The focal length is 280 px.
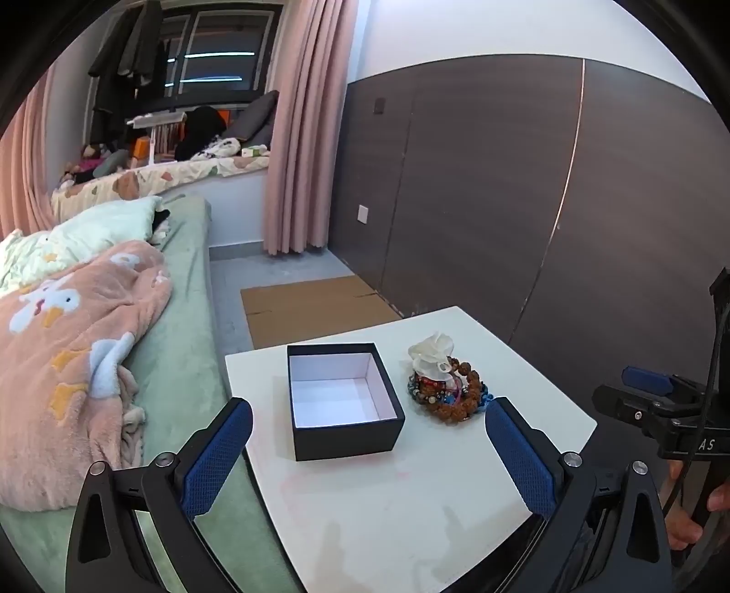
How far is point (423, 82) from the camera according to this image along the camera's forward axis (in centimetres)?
85.8

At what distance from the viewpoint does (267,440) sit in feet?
0.841

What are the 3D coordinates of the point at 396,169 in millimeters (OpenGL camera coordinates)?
(129, 668, -1143)

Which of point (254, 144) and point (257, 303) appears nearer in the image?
point (257, 303)

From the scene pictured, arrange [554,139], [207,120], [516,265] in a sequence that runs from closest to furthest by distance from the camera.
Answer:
[554,139] → [516,265] → [207,120]

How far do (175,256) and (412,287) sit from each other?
3.021ft

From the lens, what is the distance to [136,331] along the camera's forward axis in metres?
0.306

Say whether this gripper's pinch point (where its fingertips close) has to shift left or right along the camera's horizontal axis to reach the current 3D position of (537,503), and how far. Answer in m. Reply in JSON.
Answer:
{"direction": "right", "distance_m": 0.049}

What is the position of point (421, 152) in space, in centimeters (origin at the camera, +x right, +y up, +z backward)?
(21.9, 66.9, -98.5)

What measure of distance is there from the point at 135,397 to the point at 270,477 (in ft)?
0.681

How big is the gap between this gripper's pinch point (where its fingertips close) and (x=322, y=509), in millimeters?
160

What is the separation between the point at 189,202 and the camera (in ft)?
3.529

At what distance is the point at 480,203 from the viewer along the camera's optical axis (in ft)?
2.682

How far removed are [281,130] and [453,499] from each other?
1.630m

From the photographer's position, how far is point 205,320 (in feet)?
1.400

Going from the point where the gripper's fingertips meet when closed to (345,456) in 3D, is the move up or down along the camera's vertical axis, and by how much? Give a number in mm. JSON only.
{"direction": "down", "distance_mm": 105}

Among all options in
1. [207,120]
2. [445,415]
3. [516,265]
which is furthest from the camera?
[207,120]

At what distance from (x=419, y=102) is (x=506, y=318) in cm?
93.7

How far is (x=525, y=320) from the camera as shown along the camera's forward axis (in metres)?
0.755

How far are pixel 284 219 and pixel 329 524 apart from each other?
5.221 feet

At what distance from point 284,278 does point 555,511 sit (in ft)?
5.082

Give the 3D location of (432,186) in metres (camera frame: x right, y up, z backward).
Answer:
(0.251, 0.505, -0.982)

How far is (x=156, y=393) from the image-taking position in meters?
0.269

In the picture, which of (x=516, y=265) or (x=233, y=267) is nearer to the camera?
(x=516, y=265)

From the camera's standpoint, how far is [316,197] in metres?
1.586

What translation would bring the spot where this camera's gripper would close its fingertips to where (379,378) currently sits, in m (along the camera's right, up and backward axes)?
(0.014, -0.032, -0.171)
